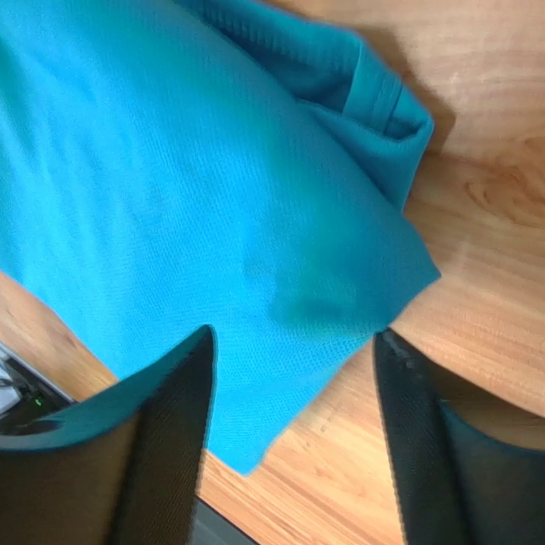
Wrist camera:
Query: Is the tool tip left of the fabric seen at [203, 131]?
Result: no
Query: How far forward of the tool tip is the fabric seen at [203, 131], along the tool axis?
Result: about 0.048 m
